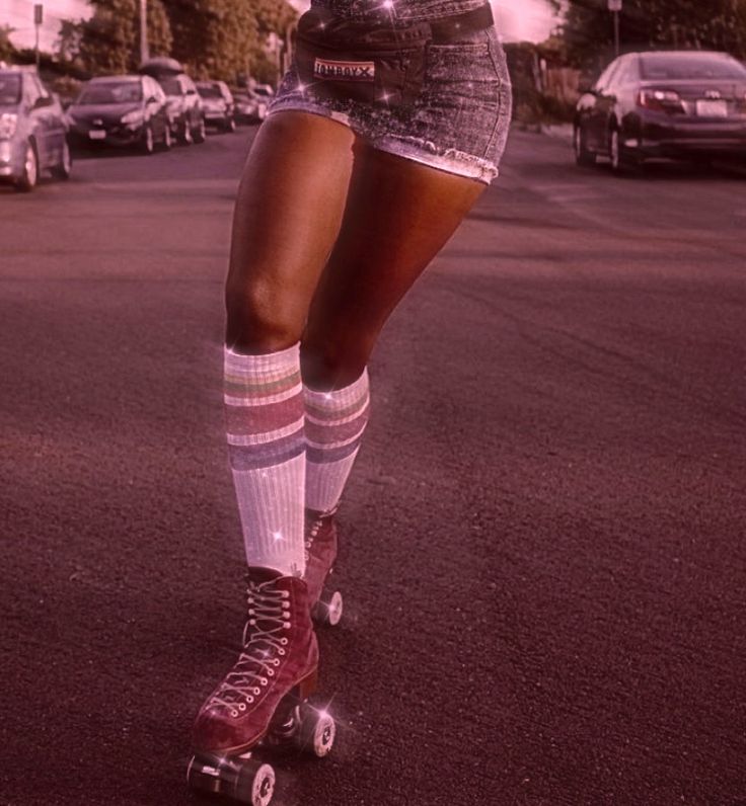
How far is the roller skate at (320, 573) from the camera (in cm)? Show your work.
Edges: (317, 513), (326, 625)
Physical span ~ 23.3 cm
Span in the image = sqrt((326 - 317)**2 + (625 - 513)**2) = 112 px
Focal length ~ 1510 px
Distance = focal length * physical span / span in the image = 1510 * 23.3 / 112 = 314.1 cm
